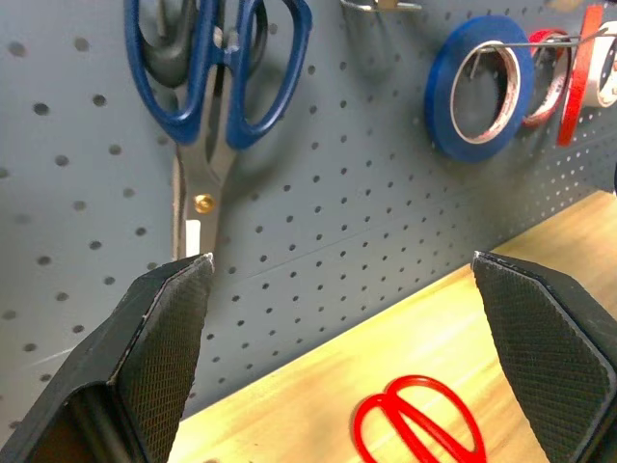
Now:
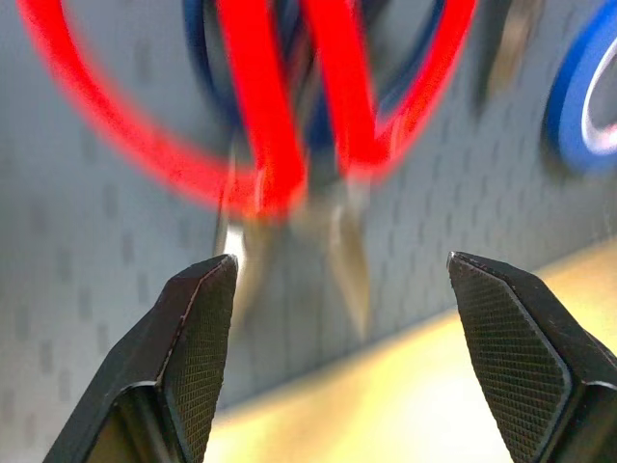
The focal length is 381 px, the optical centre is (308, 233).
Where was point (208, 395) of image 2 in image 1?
on the gripper
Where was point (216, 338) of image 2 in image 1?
on the gripper
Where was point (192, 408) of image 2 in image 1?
on the gripper
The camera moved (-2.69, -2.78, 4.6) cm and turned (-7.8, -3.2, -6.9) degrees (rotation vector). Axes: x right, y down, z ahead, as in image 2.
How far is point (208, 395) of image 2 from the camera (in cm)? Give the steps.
Same point in image 1: it moves with the camera, so can't triangulate
Depth ~ 7.6 cm
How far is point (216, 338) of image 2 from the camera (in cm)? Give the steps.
Same point in image 1: it moves with the camera, so can't triangulate
Depth ~ 8.4 cm
